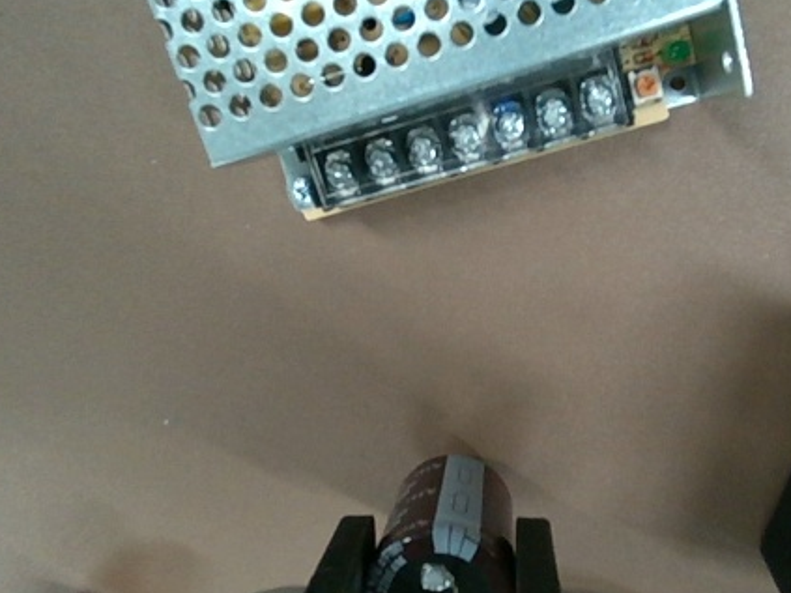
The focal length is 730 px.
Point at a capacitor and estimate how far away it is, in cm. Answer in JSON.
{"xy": [442, 571], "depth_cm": 13.6}
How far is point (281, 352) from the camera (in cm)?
18.4
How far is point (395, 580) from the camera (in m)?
0.138
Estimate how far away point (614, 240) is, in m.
0.168
